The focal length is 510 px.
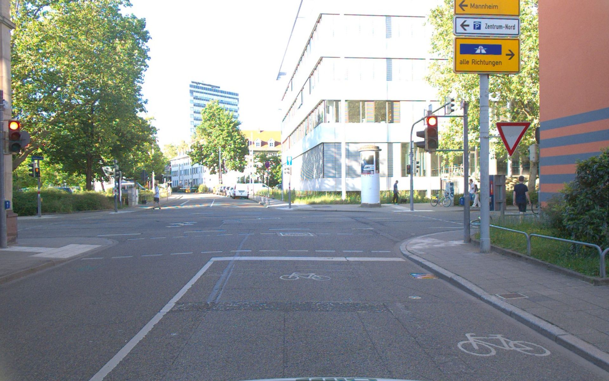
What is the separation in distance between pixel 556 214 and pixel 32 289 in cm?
1056

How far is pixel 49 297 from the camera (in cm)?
781

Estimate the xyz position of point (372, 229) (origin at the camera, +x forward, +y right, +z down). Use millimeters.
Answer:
(18639, 2285, 1445)

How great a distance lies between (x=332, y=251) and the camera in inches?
502

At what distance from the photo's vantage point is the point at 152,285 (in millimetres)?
8562

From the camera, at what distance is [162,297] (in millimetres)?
7395

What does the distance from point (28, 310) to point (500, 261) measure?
8207 millimetres

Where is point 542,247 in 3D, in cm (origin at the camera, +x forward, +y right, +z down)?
(1005, 457, 113)

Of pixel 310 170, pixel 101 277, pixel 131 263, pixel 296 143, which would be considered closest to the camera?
pixel 101 277

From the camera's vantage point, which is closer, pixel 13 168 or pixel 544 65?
pixel 13 168

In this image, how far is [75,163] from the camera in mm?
47089

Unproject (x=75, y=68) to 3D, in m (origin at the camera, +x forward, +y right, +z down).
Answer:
(31.16, -14.24, -6.91)

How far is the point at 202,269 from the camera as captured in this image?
9.89 m

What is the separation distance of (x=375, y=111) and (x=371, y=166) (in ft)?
59.9

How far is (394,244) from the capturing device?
46.7ft

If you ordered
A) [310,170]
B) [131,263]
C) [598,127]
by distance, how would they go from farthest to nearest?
[310,170], [598,127], [131,263]

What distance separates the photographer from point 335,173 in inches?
1862

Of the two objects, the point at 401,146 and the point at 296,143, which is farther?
the point at 296,143

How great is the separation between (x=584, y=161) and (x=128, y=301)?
7.89 meters

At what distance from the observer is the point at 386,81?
47.7 meters

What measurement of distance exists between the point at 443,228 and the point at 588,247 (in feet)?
31.4

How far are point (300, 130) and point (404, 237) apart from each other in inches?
1952

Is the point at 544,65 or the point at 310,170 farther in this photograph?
the point at 310,170
